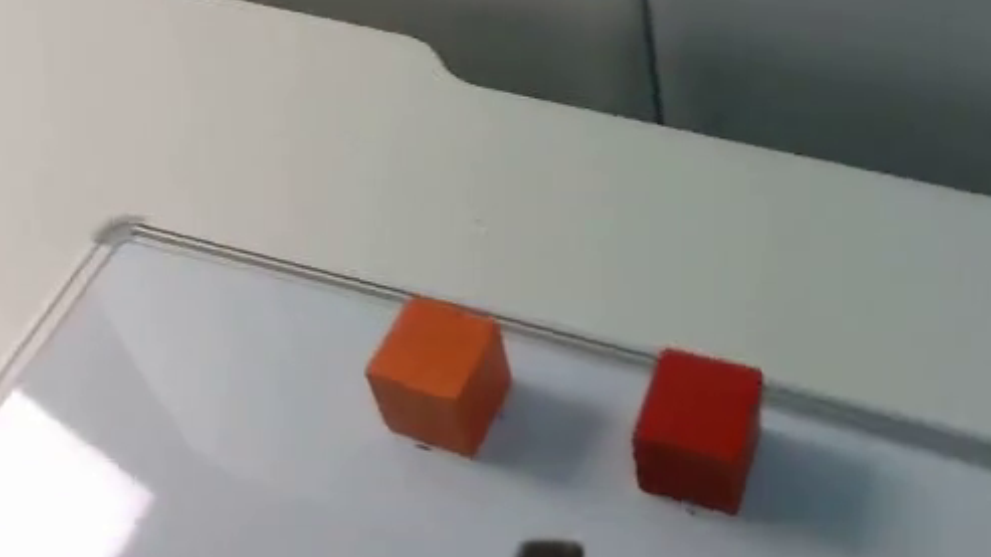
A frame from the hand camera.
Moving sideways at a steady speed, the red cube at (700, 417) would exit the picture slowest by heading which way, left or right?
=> Left.
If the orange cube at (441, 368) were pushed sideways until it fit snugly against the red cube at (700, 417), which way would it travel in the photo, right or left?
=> Right.
